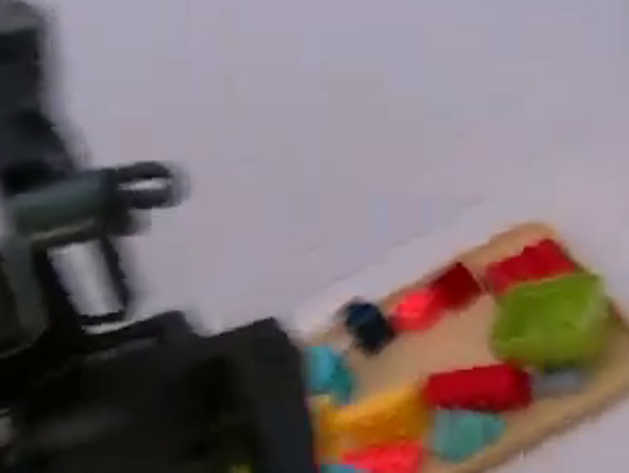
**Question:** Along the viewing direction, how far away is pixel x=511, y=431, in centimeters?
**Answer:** 49.0cm

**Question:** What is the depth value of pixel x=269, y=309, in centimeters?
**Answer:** 88.2cm

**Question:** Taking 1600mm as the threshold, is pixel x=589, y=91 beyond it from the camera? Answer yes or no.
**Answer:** No

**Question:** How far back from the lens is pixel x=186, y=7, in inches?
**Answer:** 30.5in

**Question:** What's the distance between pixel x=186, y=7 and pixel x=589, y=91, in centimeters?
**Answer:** 39.5cm

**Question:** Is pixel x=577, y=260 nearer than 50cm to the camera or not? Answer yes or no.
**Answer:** No

